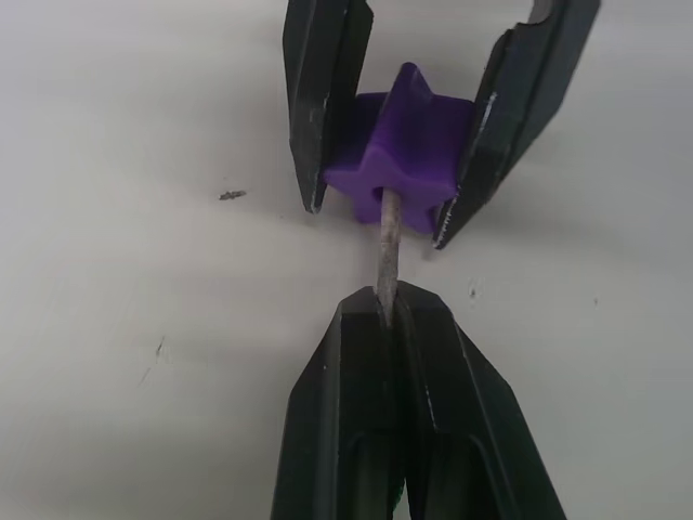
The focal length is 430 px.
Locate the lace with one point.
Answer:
(387,241)

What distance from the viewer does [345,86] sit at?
9.9 cm

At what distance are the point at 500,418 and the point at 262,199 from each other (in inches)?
3.34

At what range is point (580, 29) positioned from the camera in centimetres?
8.0

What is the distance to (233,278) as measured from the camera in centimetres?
10.9

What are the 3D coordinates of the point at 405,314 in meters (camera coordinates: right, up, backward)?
(0.011, -0.010, -0.079)

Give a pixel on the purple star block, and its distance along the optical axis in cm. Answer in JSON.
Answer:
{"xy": [402, 146], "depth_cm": 9.6}

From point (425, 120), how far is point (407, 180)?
0.017m

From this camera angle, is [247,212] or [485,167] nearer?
[485,167]

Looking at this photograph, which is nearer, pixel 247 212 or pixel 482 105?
pixel 482 105

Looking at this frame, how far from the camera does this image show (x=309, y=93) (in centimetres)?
9.2

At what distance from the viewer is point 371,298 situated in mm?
86

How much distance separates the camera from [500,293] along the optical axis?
0.111 meters

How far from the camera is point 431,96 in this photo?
10.6 cm

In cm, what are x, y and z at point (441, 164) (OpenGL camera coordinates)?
(2.1, 2.1, -9.6)

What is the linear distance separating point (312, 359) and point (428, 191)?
48mm

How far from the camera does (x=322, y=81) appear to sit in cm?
9.1

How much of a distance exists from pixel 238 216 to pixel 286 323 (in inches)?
1.34

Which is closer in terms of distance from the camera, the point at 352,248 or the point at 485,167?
the point at 485,167
